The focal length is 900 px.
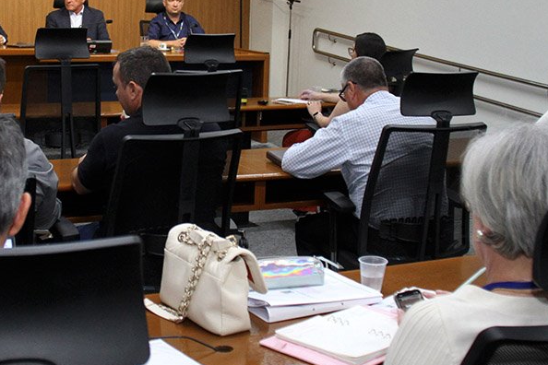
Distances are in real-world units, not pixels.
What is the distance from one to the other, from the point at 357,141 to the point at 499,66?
15.1ft

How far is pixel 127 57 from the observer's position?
3560mm

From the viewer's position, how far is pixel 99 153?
326 centimetres

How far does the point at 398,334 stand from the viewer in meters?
1.55

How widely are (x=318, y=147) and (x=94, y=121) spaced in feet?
8.78

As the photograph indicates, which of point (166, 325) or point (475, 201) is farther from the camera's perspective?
point (166, 325)

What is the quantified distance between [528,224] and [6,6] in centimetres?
974

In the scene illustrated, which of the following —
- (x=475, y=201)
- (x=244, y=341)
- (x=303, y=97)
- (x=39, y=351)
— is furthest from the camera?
(x=303, y=97)

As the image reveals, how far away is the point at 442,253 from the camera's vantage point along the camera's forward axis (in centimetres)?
385

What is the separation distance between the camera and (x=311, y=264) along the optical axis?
2.36 m

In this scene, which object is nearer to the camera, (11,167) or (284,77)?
(11,167)

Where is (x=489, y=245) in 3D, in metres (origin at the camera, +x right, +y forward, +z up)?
(0.36, 1.59, -0.11)

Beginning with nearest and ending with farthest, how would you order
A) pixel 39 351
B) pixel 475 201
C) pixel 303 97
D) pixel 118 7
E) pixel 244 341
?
pixel 39 351 → pixel 475 201 → pixel 244 341 → pixel 303 97 → pixel 118 7

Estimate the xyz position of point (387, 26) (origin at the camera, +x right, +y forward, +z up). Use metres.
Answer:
(1.16, 9.42, 1.60)

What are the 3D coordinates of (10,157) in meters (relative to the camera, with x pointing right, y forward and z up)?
(-0.40, 1.33, 0.04)

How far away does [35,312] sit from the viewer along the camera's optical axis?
1.01 metres

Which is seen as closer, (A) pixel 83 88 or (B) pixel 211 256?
(B) pixel 211 256

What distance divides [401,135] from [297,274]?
151cm

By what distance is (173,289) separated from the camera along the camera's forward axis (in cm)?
210

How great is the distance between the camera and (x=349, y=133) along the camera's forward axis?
151 inches

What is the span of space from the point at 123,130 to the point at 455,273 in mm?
1327

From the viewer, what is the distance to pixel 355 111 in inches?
153

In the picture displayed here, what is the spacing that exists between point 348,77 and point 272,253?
155cm
